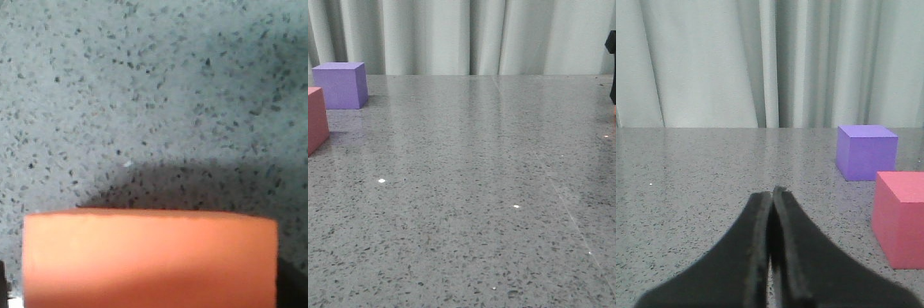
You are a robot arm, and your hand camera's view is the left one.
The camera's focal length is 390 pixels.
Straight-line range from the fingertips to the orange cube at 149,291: three centimetres.
